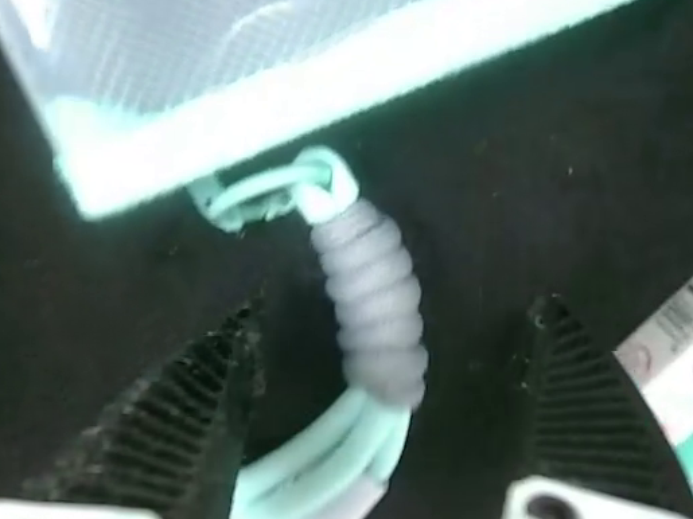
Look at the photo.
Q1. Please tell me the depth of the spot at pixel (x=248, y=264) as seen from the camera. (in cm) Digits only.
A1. 12.9

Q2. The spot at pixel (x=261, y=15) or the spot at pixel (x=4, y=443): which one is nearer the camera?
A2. spot at pixel (x=261, y=15)

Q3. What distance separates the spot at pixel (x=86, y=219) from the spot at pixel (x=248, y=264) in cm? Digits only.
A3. 3.4

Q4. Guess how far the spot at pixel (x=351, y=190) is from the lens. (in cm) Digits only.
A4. 11.6

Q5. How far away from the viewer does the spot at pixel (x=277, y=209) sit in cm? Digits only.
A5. 12.2

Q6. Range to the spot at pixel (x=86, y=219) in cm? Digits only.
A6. 12.2

